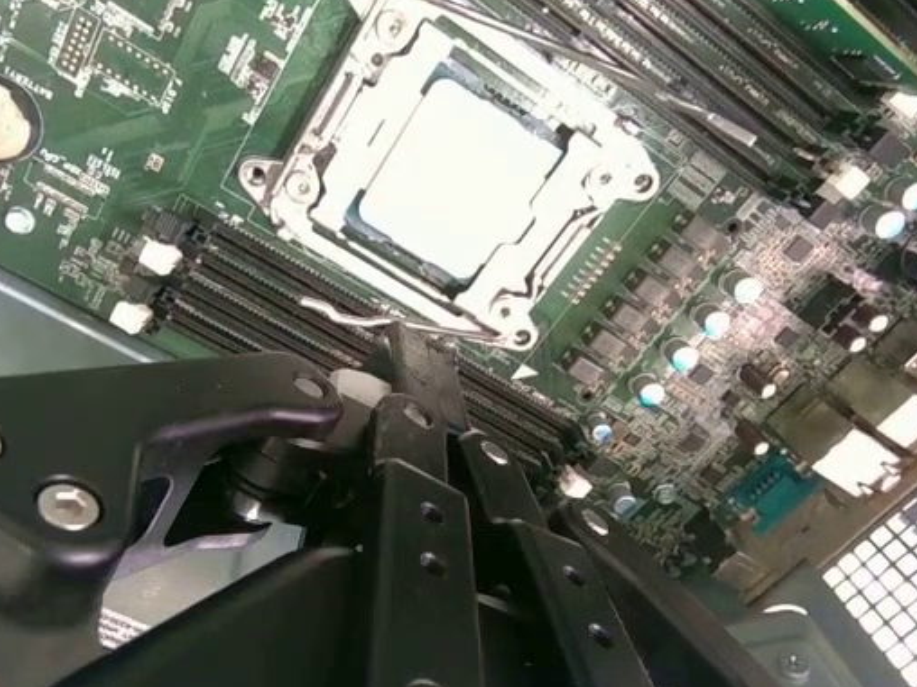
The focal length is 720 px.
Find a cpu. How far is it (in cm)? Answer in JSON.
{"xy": [457, 177], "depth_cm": 19.5}
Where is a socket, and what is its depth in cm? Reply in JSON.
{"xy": [325, 112], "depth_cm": 19.0}
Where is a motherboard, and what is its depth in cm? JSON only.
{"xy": [73, 45], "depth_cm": 18.6}
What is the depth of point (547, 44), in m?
0.186
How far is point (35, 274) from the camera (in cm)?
21.6
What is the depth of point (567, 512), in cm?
12.1
